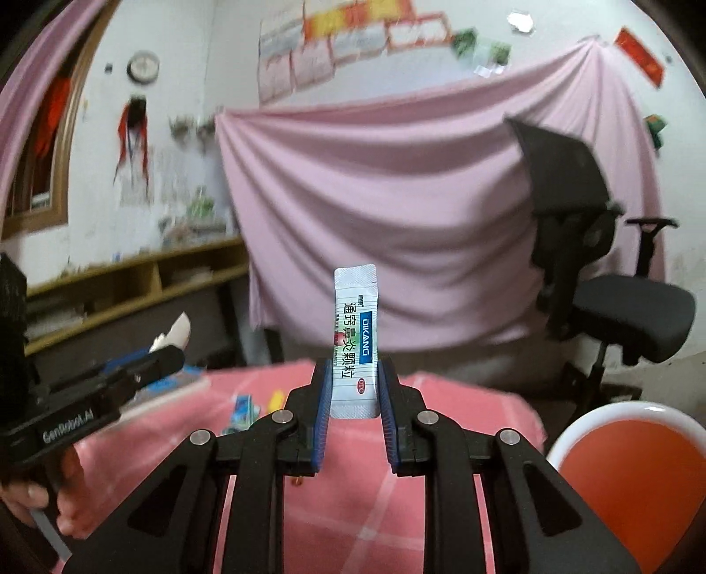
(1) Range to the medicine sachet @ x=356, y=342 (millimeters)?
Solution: 128 mm.
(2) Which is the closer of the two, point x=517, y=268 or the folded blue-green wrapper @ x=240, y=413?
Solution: The folded blue-green wrapper @ x=240, y=413.
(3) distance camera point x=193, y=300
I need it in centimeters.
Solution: 121.3 cm.
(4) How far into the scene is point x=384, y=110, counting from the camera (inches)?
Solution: 32.4 in.
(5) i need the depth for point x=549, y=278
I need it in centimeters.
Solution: 62.7 cm.
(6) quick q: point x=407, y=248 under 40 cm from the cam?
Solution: No.
